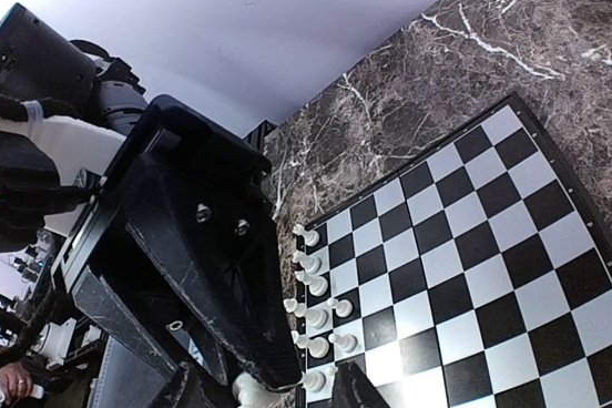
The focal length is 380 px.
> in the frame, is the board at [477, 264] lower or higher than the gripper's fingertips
Higher
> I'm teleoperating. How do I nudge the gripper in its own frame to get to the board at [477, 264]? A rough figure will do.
Right: 15 cm / down: 7 cm / forward: 14 cm
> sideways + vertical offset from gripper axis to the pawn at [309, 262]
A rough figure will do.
Right: 4 cm / down: 14 cm
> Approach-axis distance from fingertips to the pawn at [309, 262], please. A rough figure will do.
24 cm
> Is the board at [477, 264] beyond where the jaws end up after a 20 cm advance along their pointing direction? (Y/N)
N
